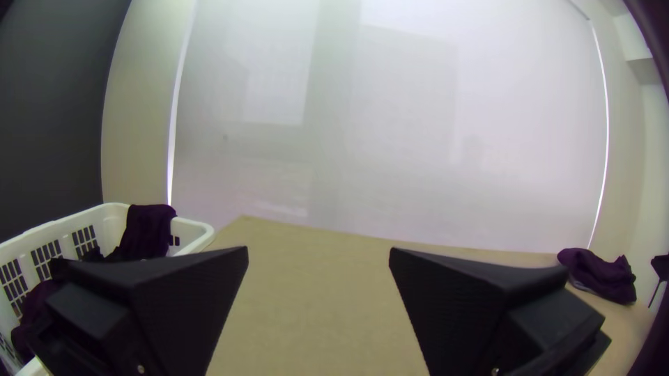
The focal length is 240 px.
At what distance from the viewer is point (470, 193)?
61.9cm

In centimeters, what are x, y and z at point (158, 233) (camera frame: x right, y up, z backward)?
(-35.7, -9.3, -44.9)

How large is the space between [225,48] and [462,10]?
30.48 inches

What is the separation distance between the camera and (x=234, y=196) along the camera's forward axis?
729 mm

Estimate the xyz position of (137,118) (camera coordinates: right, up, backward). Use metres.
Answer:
(-0.726, 0.301, -0.735)

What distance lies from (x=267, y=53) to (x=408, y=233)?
0.68 m

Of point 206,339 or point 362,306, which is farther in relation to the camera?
point 362,306

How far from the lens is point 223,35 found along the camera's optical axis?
2.019 feet

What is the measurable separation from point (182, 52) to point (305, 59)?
46.5 centimetres

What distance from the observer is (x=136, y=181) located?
2.637 feet

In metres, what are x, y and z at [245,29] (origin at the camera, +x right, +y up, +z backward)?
(-0.225, 0.511, -0.602)

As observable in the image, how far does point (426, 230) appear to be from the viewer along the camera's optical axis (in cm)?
66.3

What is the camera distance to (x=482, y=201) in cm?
61.6

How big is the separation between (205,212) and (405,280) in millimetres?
791

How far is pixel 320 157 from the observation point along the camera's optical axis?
0.66m

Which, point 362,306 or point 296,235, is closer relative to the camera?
point 362,306

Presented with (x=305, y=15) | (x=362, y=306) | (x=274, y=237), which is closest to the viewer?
(x=362, y=306)

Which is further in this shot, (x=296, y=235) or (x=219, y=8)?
(x=219, y=8)

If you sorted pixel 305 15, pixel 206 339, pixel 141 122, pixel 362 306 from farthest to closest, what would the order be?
pixel 141 122
pixel 305 15
pixel 362 306
pixel 206 339

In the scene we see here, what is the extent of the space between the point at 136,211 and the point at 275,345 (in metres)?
0.46

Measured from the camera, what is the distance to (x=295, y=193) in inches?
27.47

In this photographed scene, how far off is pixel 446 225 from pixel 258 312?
61.9cm

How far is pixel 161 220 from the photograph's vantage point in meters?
0.45
